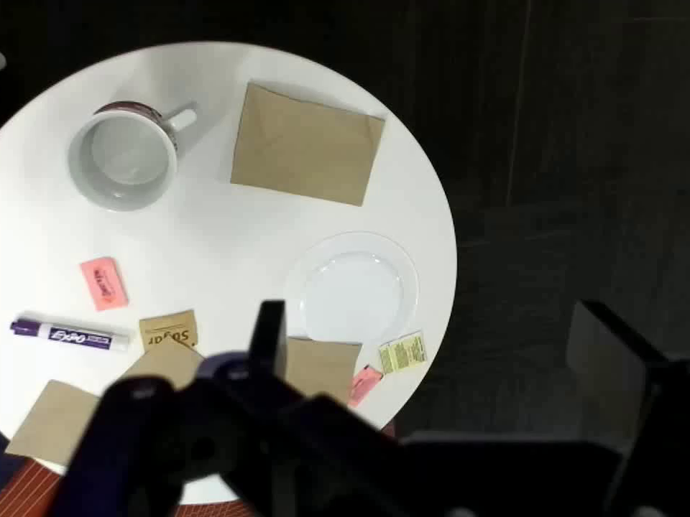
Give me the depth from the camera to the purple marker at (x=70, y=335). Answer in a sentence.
The purple marker at (x=70, y=335) is at a depth of 594 millimetres.
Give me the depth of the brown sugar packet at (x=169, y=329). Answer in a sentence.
The brown sugar packet at (x=169, y=329) is at a depth of 628 millimetres.
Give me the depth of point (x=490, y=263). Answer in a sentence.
Point (x=490, y=263) is at a depth of 1464 millimetres.
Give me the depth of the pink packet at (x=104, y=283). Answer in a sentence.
The pink packet at (x=104, y=283) is at a depth of 585 millimetres.
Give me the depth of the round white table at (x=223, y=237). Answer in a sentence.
The round white table at (x=223, y=237) is at a depth of 604 millimetres.
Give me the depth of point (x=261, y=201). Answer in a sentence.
Point (x=261, y=201) is at a depth of 600 millimetres.
